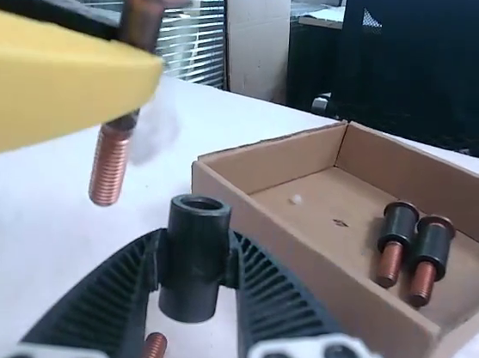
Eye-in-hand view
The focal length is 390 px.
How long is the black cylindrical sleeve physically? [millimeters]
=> My estimate is 40 mm.
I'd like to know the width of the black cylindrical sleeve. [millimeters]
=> Just about 18 mm.
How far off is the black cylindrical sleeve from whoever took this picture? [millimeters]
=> Maybe 116 mm.
